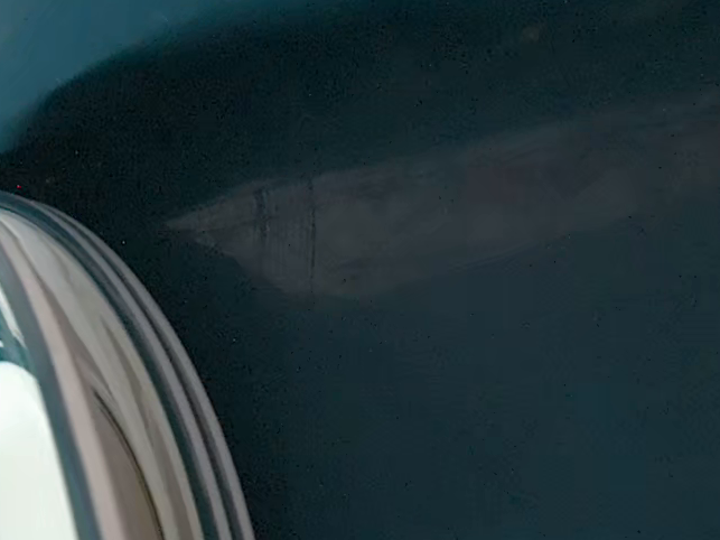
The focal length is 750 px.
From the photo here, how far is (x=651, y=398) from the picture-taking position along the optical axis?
12.3 cm

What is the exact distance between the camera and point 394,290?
14.5 cm

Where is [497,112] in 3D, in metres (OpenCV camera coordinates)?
(0.021, -0.023, 0.137)

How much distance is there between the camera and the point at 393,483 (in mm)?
142

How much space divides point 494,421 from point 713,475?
0.03 metres

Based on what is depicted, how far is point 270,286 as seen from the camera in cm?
15.9

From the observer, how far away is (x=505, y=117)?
0.449 ft

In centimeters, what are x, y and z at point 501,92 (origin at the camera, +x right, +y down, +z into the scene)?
(2.1, -2.6, 13.7)

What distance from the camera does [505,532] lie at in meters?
0.13

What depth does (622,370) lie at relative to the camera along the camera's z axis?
0.411ft

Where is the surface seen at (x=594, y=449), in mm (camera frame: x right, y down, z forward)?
(35, 27, 126)

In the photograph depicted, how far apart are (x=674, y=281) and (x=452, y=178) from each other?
38 mm

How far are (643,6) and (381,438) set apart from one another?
7.6 centimetres

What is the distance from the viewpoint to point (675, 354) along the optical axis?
4.81 inches

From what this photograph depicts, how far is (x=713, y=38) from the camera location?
123 millimetres
